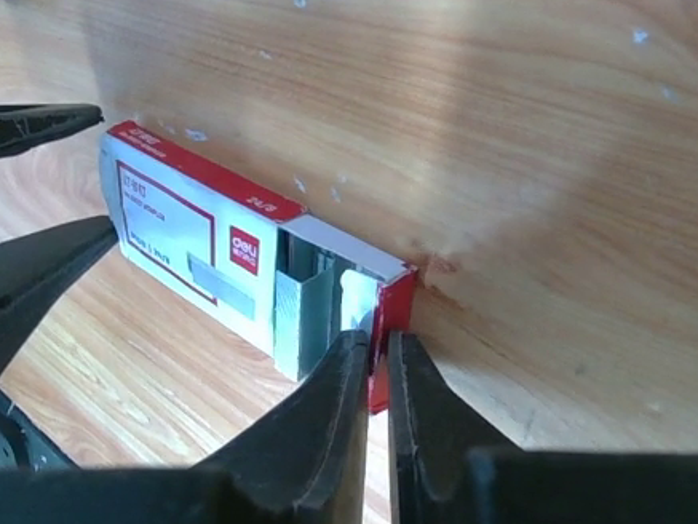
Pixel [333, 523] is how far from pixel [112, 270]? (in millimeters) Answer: 187 millimeters
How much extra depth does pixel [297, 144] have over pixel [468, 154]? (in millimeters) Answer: 30 millimeters
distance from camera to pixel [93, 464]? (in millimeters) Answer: 334 millimeters
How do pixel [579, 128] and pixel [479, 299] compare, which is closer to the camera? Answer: pixel [579, 128]
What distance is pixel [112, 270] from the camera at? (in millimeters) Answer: 242 millimeters
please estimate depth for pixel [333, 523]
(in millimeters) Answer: 75 millimeters
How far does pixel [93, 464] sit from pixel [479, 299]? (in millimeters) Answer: 265 millimeters
